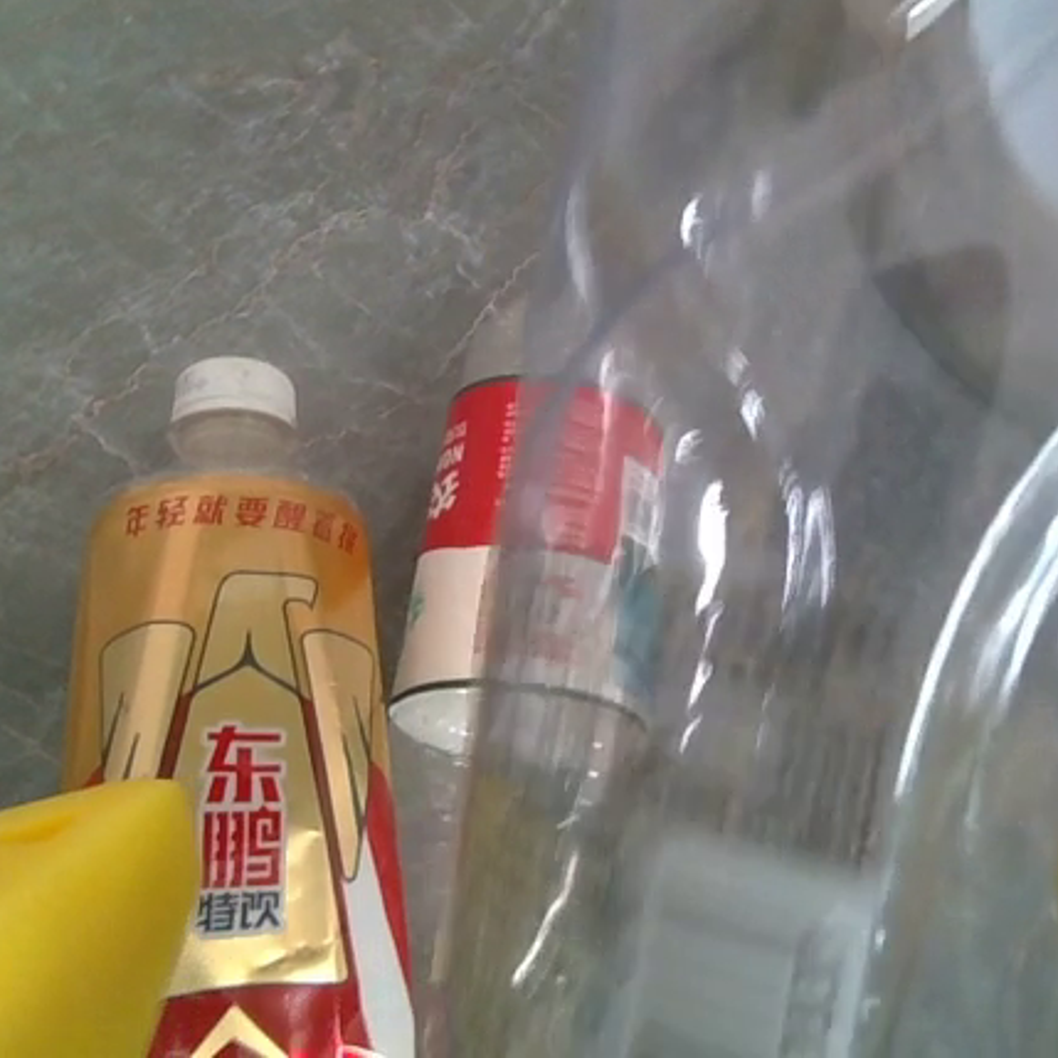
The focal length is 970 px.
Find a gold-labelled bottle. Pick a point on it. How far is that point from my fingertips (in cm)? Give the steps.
Where the fingertips would meet: pixel (624, 827), depth ≈ 9.4 cm
Gold-labelled bottle: pixel (230, 689), depth ≈ 19.1 cm
Ahead = object depth - fingertip depth = 19.1 - 9.4 = 9.7 cm
Right of the fingertips ≈ -7.6 cm
Down from the fingertips ≈ 0.9 cm
Distance = √(ahead² + right² + down²) = √(9.7² + (-7.6)² + 0.9²) = 12.4 cm
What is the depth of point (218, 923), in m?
0.17
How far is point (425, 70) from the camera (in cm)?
39.7
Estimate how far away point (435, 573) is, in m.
0.24
